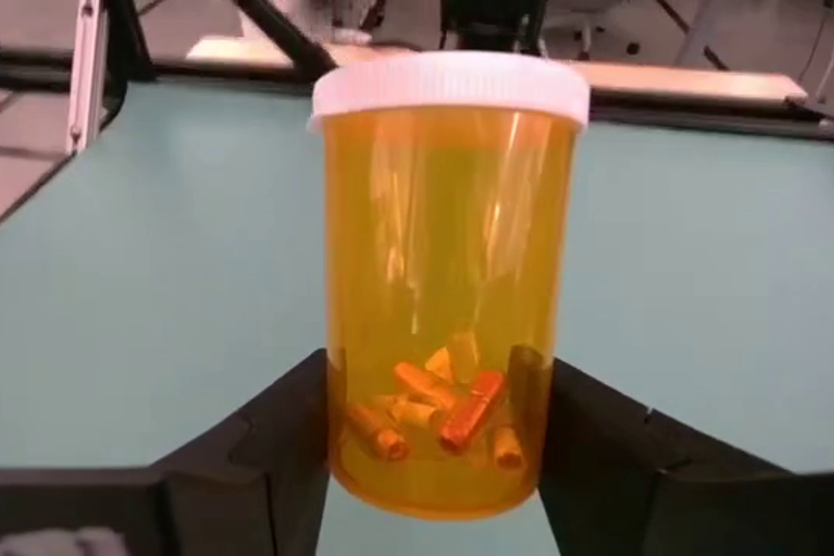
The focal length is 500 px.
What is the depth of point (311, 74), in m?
0.508
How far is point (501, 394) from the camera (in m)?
0.078
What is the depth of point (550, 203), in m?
0.077
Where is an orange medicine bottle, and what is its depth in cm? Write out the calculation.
Position in the image: (442, 294)
Edges: (394, 511), (457, 51)
Apparent size = √((457 - 394)² + (511 - 51)²) = 464 px
Real size ≈ 6.9 cm
Depth = focal length × real size / apparent size = 500 × 6.9 / 464 = 7.4 cm
